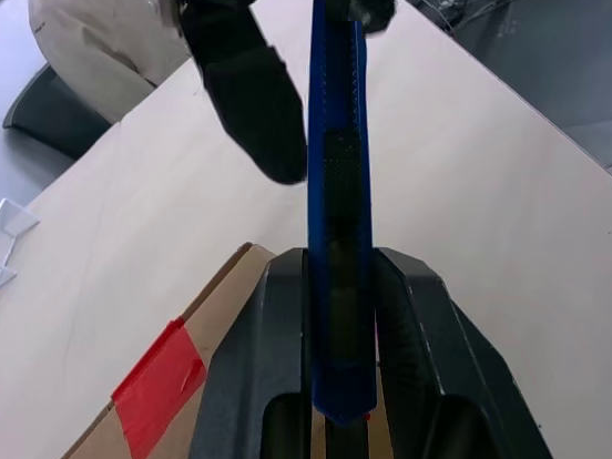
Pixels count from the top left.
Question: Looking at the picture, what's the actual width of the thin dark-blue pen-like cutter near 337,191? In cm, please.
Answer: ~1.3 centimetres

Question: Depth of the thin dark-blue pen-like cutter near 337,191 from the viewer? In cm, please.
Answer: ~9.5 centimetres

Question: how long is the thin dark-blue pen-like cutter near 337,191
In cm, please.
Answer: ~9.3 centimetres

